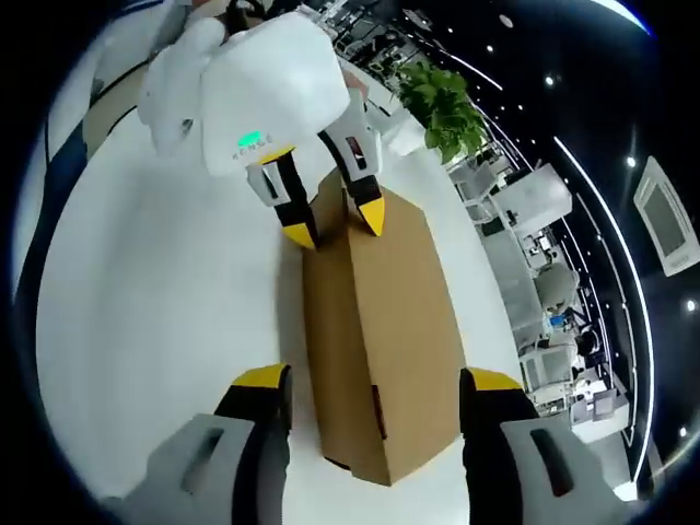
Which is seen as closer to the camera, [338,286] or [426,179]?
[338,286]

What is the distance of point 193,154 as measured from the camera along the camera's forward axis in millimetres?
203

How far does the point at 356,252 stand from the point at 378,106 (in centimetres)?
95.8

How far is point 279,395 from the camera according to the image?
0.073 meters

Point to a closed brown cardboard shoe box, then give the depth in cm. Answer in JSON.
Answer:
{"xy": [377, 328], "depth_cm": 16.8}

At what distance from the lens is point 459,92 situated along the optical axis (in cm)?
46.6

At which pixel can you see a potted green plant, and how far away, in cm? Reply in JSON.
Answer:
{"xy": [443, 104], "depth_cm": 49.9}

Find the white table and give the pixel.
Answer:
(164,328)

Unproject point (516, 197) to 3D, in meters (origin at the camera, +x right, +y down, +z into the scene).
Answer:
(3.138, -1.411, 3.842)

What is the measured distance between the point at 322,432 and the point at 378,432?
8.6 centimetres

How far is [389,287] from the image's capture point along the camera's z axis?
19.9 cm

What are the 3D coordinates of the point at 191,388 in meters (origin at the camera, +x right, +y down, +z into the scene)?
(-0.136, 0.097, 0.125)

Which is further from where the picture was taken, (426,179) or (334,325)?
(426,179)

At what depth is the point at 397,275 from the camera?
213 mm

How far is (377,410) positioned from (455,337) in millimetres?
147

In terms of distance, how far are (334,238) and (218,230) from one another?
123mm

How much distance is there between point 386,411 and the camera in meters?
0.135

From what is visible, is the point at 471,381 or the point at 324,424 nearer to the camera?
the point at 471,381

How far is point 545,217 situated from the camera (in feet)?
11.534

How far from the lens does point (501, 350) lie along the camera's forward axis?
24.49 inches
